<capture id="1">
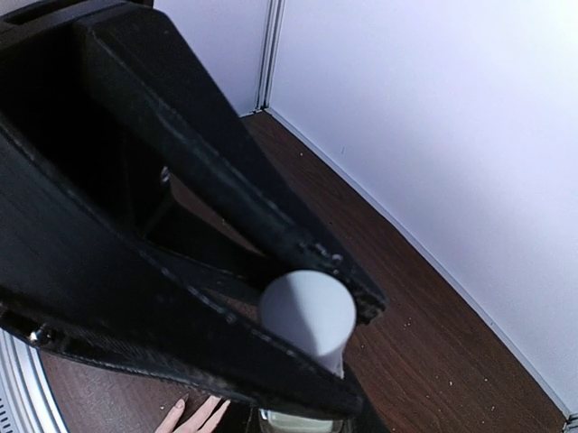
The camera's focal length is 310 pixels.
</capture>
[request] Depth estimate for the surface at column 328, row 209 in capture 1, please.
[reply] 62.8 cm or so.
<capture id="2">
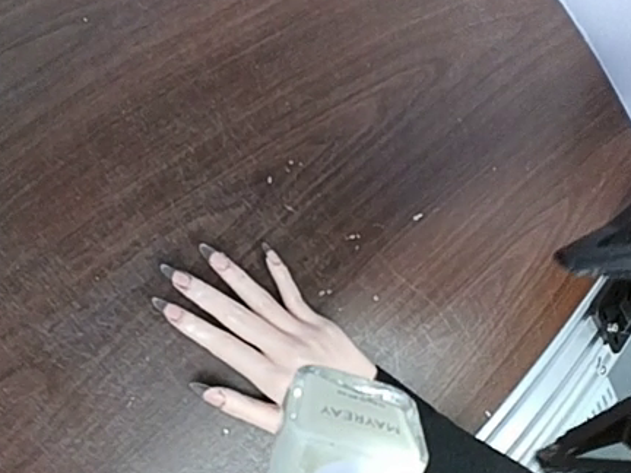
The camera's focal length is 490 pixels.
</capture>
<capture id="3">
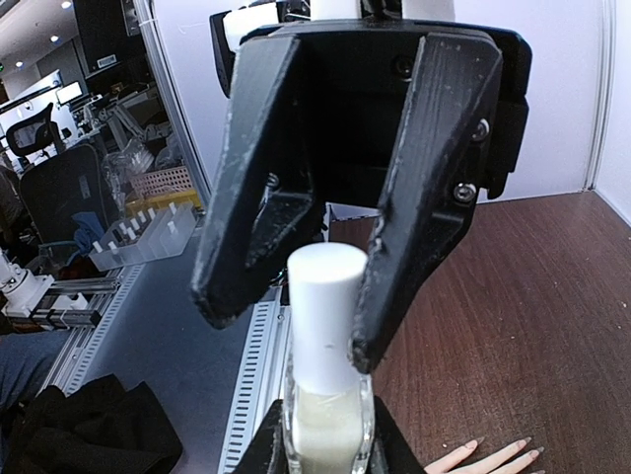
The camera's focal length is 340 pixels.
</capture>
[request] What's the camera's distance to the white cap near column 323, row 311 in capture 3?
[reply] I'd estimate 5.8 cm.
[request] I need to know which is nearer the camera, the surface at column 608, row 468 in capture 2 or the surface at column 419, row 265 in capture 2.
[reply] Pretty sure it's the surface at column 608, row 468 in capture 2.
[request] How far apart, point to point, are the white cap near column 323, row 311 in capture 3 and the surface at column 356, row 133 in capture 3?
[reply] My estimate is 7.5 cm.
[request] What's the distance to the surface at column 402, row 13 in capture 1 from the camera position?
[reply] Estimated at 44.3 cm.
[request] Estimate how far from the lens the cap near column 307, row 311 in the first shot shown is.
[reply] Approximately 4.6 cm.
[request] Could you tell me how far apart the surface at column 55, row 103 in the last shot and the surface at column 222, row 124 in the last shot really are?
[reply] Best guess: 366.5 cm.
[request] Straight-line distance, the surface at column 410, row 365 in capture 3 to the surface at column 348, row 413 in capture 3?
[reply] The distance is about 41.4 cm.
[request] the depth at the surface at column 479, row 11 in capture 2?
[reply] The surface at column 479, row 11 in capture 2 sits about 46.0 cm away.
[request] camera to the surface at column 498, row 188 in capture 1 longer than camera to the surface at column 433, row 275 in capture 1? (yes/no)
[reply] No
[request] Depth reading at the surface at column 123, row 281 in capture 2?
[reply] 31.1 cm, roughly.
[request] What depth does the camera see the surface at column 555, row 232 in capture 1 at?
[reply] It's roughly 37.8 cm from the lens.
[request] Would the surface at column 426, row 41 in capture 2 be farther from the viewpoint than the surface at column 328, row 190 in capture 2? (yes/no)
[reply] Yes
